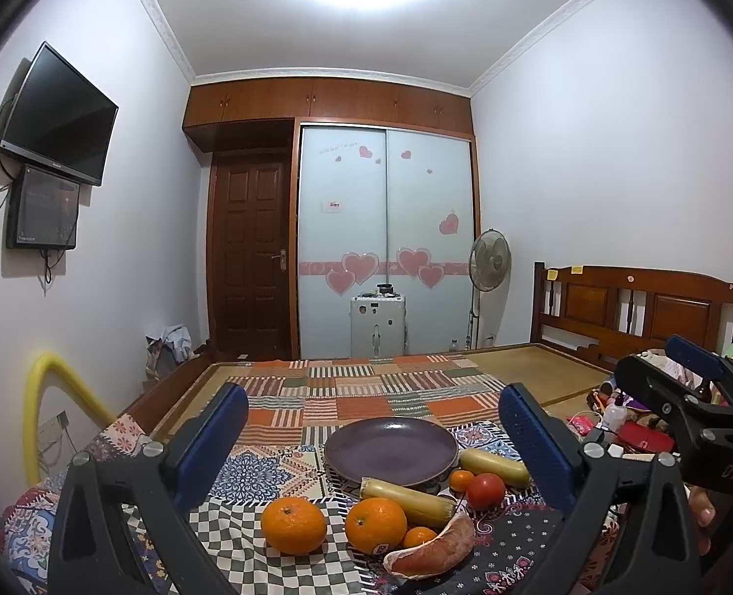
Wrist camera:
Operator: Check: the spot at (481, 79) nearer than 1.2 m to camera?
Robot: no
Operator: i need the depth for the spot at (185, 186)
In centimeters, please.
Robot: 223 cm
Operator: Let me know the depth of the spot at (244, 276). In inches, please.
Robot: 108 in
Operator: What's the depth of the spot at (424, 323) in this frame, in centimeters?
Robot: 243 cm
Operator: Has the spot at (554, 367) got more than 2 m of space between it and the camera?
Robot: no
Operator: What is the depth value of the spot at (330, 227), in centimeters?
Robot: 228 cm
